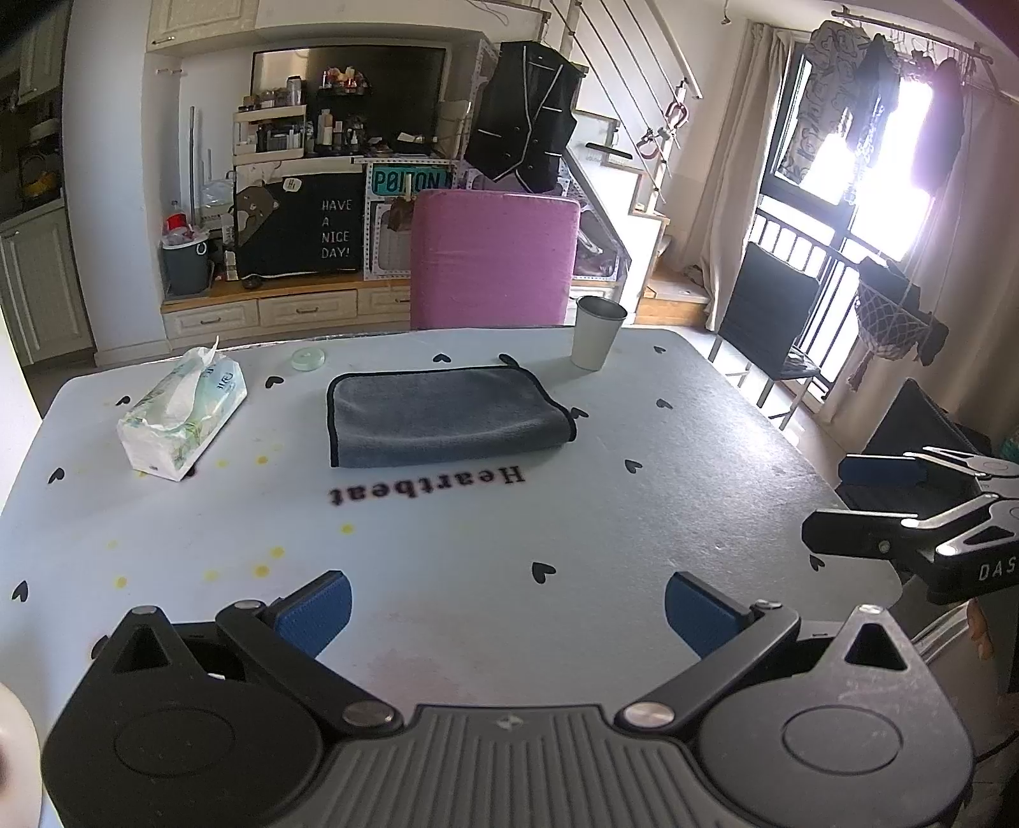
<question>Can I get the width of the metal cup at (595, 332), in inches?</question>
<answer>I'd put it at 2.6 inches.</answer>
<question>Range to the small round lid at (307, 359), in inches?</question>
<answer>It's about 26.1 inches away.</answer>
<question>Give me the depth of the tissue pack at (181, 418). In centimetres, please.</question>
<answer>Around 45.1 centimetres.</answer>
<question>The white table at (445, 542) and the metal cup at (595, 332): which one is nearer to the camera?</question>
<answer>It's the white table.</answer>
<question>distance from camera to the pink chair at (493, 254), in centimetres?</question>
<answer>193.4 centimetres.</answer>
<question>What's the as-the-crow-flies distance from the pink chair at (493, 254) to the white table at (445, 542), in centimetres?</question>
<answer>approx 176.8 centimetres</answer>
